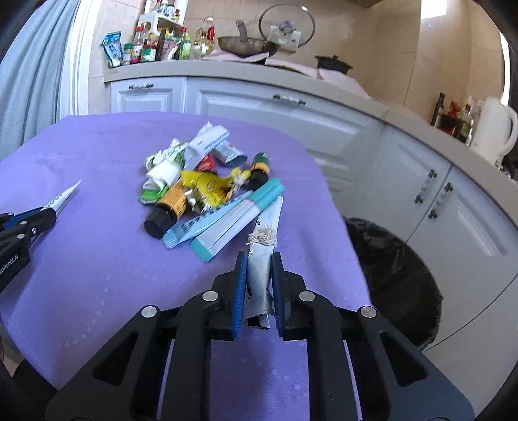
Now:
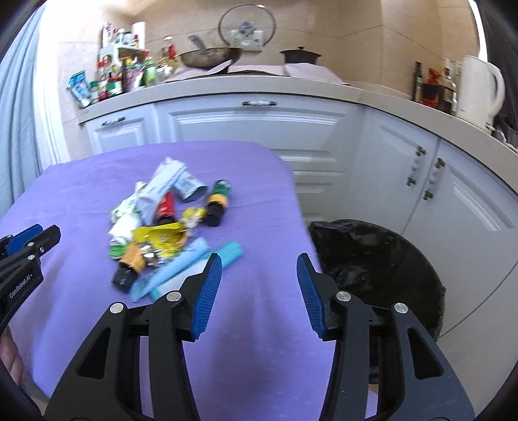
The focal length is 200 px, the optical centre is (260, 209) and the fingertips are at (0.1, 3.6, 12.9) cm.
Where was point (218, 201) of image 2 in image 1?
[262, 169]
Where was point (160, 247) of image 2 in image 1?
[207, 194]
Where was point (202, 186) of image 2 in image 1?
[242, 155]
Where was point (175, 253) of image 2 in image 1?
[221, 203]
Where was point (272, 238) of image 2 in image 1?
[311, 210]
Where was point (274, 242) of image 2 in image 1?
[313, 213]
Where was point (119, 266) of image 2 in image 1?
[156, 208]
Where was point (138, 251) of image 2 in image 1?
[181, 195]
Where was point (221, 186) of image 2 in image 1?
[264, 158]
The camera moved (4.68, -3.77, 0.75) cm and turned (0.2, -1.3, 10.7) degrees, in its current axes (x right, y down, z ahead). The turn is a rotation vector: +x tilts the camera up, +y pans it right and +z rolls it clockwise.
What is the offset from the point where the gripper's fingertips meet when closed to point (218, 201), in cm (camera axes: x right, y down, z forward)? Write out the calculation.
Same point in image 1: (262, 169)
Lens distortion: small
Corrected for the turn = (262, 169) rotated by (-0.2, 1.3, -10.7) degrees = (259, 170)
Parallax in x = 259 − 218 = 41 px
Pixels from centre = 259 − 260 = -1 px
Depth = (focal length × move right − pixels from centre × move ahead) ÷ parallax = (200 × 4.68 − (-1) × 0.75) ÷ 41 = (936 − (-0.75)) ÷ 41 = 936.75 ÷ 41 = 22.8 cm
Right of the camera = (x − centre x) × depth ÷ focal length = (218 − 260) × 22.8 ÷ 200 = -4.8 cm
Down from the camera = (y − centre y) × depth ÷ focal length = (201 − 209) × 22.8 ÷ 200 = -0.9 cm
Offset = (right, down, depth) − fingertips = (-4.8, -0.9, 22.8) − (0.1, 3.6, 12.9) = (-4.9, -4.5, 9.9) cm
Would the fingertips close on that exact spot? no
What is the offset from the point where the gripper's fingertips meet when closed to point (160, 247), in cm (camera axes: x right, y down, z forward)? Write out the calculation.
Same point in image 1: (207, 194)
Lens distortion: too large to triangulate
Depth by eye ≈ 16.4 cm
Right of the camera ≈ -9.0 cm
Down from the camera ≈ 3.5 cm
Offset = (right, down, depth) − fingertips = (-9.0, 3.5, 16.4) − (0.1, 3.6, 12.9) = (-9.1, -0.1, 3.5) cm
Would the fingertips close on that exact spot? no
